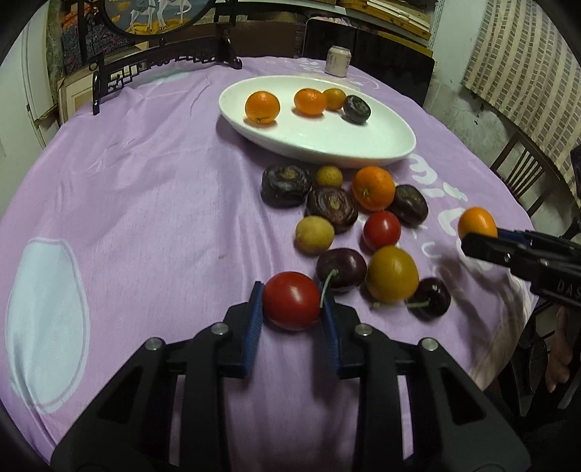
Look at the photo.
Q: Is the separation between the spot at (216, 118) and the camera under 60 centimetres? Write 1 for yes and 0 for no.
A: 1
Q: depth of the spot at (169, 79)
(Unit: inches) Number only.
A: 15.7
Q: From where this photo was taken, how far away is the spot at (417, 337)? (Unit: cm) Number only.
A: 12.0
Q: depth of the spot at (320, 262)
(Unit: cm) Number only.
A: 13.3
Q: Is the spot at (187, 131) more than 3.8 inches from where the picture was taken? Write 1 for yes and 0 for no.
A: 1
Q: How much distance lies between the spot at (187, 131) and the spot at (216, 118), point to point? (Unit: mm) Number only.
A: 45
